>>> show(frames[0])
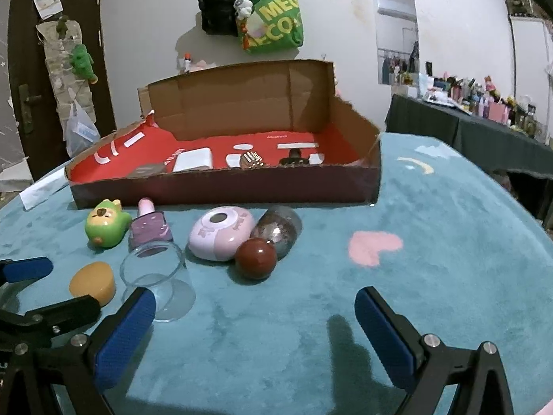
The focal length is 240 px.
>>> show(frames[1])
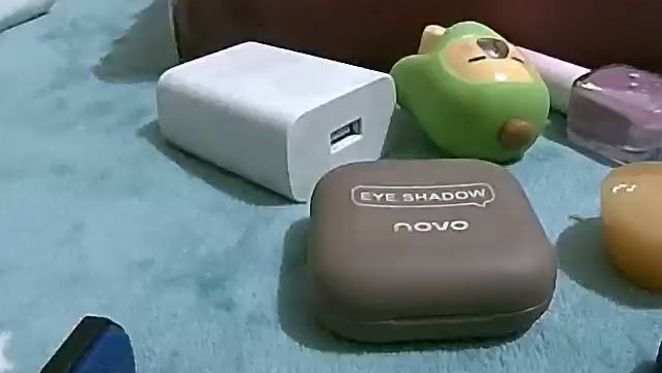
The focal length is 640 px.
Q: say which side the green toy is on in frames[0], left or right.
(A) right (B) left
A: (B)
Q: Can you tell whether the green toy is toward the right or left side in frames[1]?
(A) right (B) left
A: (A)
